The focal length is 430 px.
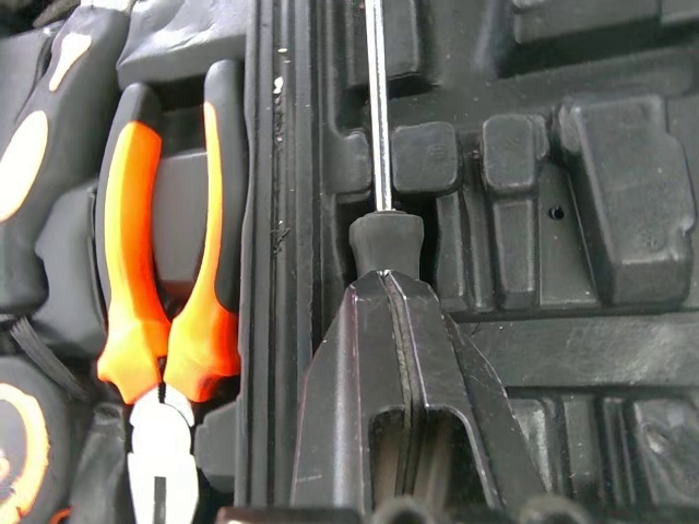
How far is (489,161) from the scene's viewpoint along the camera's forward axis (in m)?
0.105

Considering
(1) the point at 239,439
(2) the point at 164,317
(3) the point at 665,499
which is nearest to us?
(3) the point at 665,499

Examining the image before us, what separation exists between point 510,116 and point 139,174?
11.0 centimetres

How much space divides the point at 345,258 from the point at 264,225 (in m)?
0.023

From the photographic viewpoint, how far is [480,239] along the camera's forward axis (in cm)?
10.5

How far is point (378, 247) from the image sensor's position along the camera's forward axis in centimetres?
10.2

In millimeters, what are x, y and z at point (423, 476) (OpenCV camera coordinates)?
(11, 31, 62)

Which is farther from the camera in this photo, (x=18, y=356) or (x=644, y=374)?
(x=18, y=356)

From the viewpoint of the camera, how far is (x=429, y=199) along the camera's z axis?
110 mm

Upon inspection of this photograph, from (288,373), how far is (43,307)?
91 mm

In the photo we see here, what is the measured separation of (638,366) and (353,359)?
73 mm

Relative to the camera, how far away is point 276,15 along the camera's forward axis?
12.3 centimetres

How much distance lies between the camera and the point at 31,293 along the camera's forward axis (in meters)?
0.138

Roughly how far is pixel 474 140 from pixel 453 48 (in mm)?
26

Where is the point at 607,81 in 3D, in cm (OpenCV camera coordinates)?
(6.8, -4.8, 11.1)

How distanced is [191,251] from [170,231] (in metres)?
0.010

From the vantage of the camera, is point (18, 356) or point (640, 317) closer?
point (640, 317)

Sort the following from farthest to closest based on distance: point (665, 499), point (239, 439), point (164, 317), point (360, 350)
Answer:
point (164, 317) > point (239, 439) > point (665, 499) > point (360, 350)

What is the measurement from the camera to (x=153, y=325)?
12.3 centimetres

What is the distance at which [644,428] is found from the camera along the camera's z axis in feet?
0.301

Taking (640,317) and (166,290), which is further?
(166,290)

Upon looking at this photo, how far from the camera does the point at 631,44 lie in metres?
0.109

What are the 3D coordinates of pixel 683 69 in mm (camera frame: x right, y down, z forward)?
(85, -50, 107)
